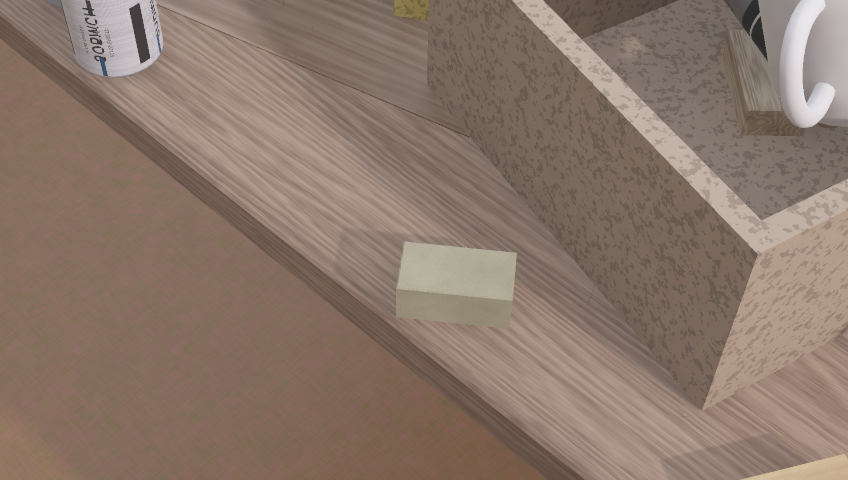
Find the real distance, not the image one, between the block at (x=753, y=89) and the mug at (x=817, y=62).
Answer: 13.5 centimeters
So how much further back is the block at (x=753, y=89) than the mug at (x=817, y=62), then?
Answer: 13.5 centimeters
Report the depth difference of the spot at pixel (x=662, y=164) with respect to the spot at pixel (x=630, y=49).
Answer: -21.6 centimeters
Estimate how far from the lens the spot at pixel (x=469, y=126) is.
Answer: 70.7 centimeters
